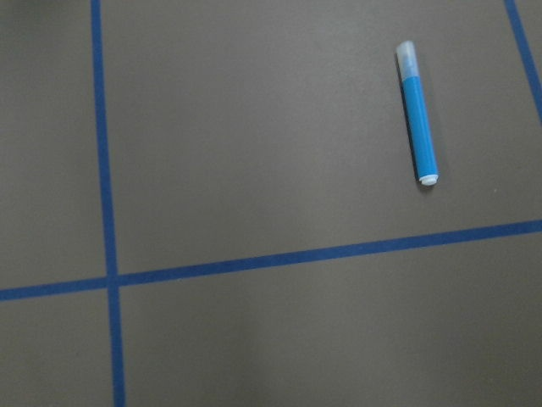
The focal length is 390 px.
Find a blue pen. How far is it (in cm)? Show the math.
Location: (417, 110)
Endpoints: (403, 42), (430, 185)
Apparent size = √((430 - 403)² + (185 - 42)²) = 146 px
True size ≈ 13.4 cm
Depth = focal length · true size / apparent size = 390 · 13.4 / 146 = 35.8 cm
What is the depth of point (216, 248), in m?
0.336
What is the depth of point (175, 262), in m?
0.336
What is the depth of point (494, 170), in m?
0.335
